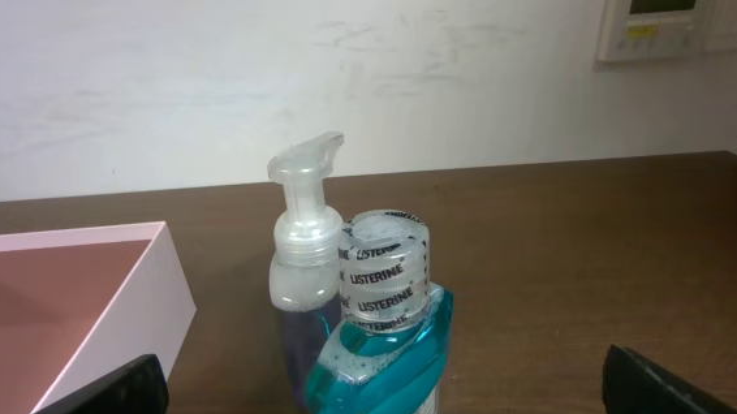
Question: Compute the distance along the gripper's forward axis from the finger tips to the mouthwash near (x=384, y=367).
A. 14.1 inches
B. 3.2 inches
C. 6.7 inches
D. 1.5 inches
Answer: D

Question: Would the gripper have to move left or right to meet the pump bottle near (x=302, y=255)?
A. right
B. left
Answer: B

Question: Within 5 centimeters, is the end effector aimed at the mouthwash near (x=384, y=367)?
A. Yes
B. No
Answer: A

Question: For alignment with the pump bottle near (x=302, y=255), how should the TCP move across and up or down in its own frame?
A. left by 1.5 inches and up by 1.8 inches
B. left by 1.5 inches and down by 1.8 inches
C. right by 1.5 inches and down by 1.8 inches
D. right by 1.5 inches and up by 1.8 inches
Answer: B

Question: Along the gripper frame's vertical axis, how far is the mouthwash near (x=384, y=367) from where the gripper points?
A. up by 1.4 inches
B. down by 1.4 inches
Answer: B

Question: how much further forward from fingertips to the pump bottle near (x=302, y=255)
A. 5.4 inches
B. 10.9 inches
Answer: A

